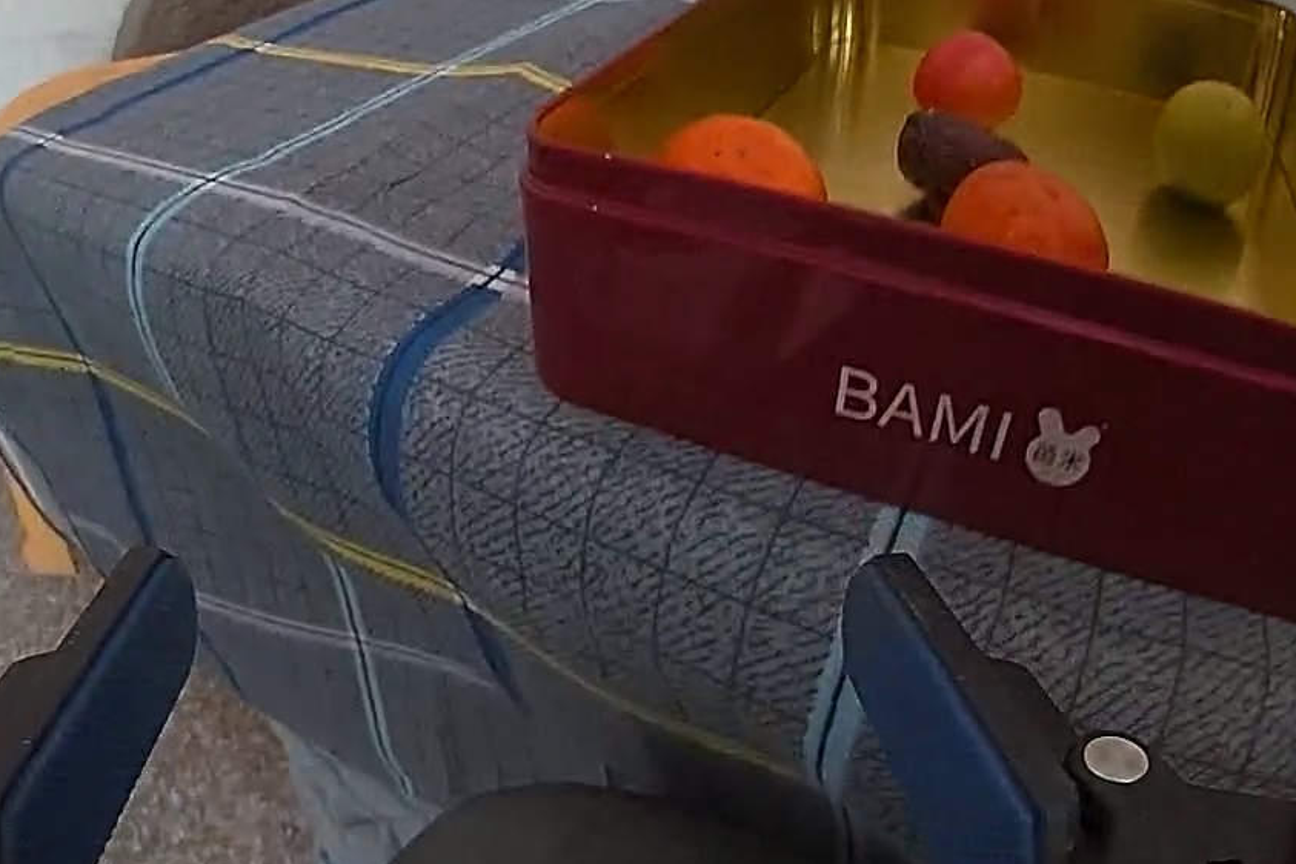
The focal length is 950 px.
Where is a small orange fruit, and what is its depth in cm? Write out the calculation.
Location: (720, 145)
Edge pixels: (675, 133), (815, 166)
Size in pixels = sqrt((815 - 675)^2 + (166 - 133)^2) = 144 px
Physical size ≈ 3.0 cm
Depth = focal length * physical size / size in pixels = 950 * 3.0 / 144 = 19.8 cm
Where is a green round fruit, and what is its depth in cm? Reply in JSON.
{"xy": [1215, 145], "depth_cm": 20.3}
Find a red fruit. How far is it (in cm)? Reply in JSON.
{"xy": [967, 76], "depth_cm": 24.9}
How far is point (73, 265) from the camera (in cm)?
28.0
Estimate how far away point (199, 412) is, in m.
0.26
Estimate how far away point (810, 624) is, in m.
0.14
